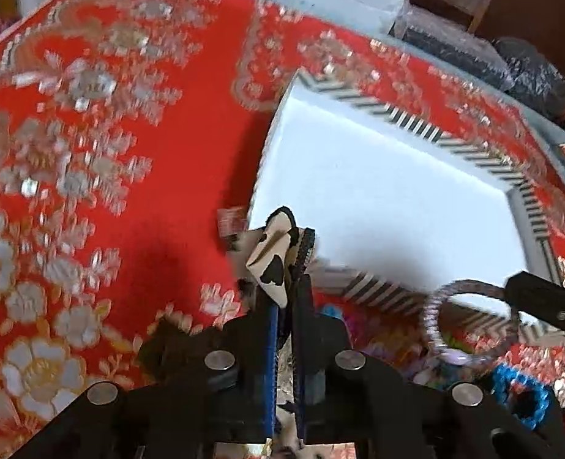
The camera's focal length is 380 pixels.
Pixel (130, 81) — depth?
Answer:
approximately 331 millimeters
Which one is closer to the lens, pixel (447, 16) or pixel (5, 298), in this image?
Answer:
pixel (5, 298)
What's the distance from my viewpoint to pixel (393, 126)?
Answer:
approximately 390 millimeters
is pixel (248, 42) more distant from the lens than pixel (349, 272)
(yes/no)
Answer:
yes
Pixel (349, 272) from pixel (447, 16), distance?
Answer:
approximately 1127 millimeters
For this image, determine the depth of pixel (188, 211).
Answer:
approximately 271 millimeters
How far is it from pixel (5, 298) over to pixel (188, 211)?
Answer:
approximately 146 millimeters
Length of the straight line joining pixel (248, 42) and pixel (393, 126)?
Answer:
approximately 222 millimeters
